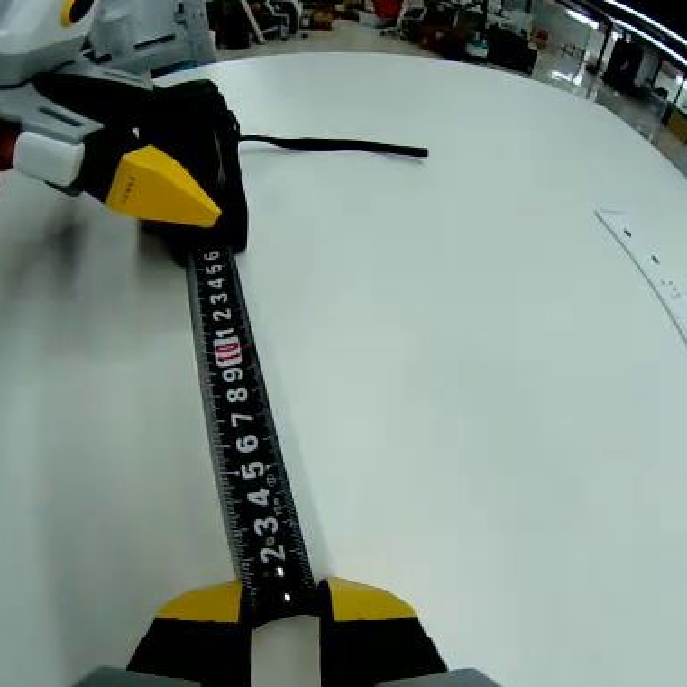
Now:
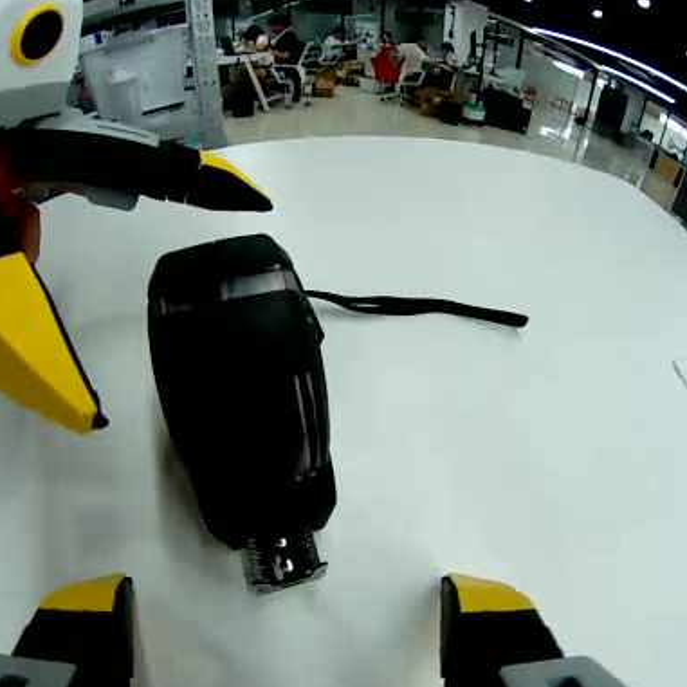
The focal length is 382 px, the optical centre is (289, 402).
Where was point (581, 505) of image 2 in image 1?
[467, 264]
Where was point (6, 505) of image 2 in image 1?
[18, 287]
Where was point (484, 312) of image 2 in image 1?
[391, 148]
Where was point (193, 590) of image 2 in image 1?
[145, 298]
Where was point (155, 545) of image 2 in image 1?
[124, 278]
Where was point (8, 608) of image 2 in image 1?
[6, 349]
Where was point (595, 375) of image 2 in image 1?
[498, 196]
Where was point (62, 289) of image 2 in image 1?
hidden
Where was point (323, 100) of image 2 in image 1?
[321, 32]
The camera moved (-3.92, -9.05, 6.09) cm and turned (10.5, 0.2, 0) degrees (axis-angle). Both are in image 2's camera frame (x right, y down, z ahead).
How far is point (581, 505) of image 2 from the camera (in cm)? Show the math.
Same point in image 1: (467, 264)
Lens distortion: too large to triangulate
Depth by eye: about 13.6 cm
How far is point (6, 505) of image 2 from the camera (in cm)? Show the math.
Same point in image 1: (18, 287)
Lens distortion: too large to triangulate
Depth by eye: about 14.6 cm
